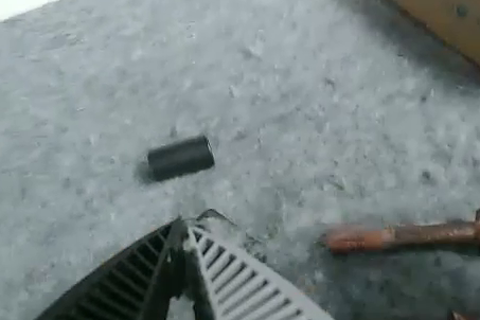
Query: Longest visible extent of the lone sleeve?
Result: 34 millimetres.
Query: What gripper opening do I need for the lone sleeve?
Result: 18 millimetres.
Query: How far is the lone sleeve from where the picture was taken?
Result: 255 millimetres.
